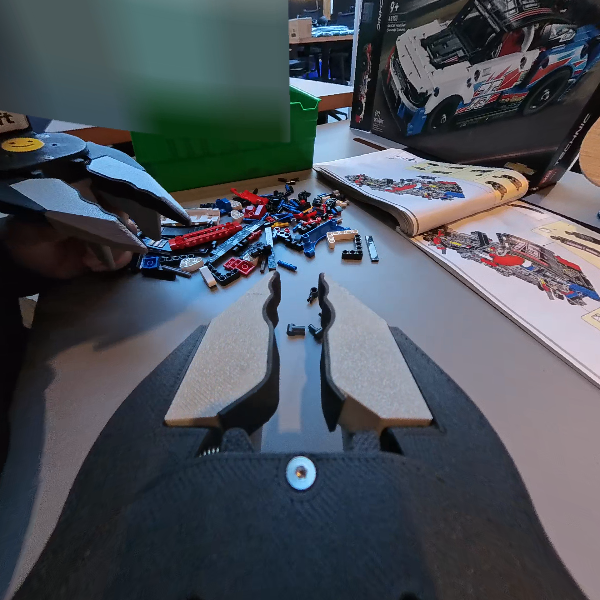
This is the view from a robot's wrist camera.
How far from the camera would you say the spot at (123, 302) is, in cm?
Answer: Around 25.2 cm.
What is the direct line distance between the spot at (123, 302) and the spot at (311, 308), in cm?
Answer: Around 18.8 cm.
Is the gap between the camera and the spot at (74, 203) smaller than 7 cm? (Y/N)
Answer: N.
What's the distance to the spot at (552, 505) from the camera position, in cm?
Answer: Around 13.4 cm.
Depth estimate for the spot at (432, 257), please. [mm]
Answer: Around 278 mm.
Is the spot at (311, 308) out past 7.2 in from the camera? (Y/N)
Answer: Y.
